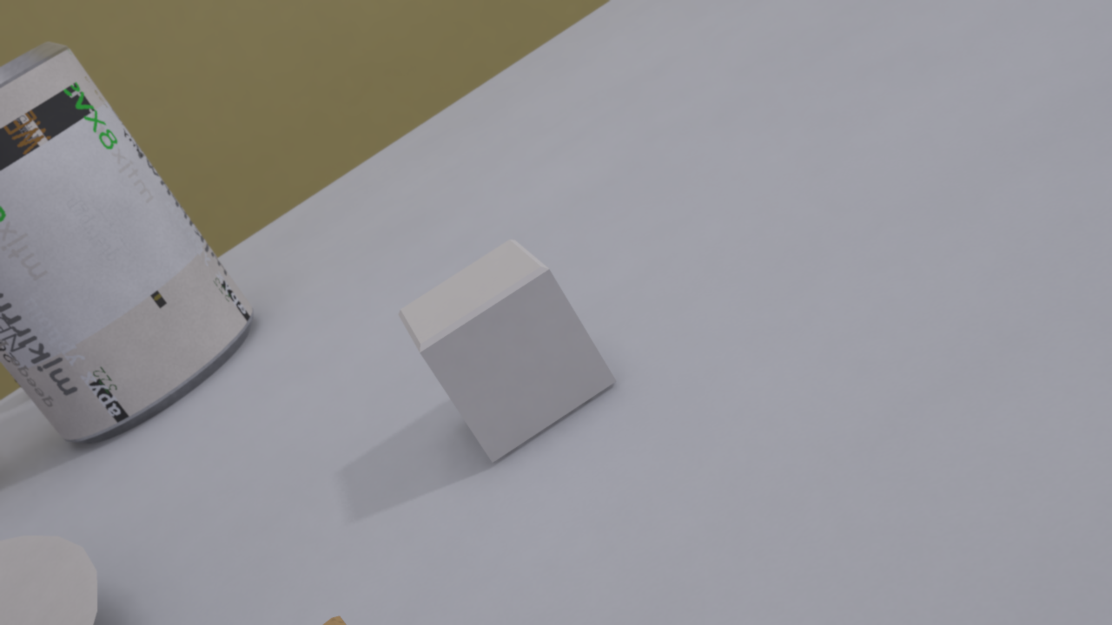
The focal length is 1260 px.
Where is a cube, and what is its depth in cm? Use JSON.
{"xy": [506, 348], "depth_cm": 23.3}
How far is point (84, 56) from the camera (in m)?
0.712
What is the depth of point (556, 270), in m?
0.315
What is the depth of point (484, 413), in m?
0.235
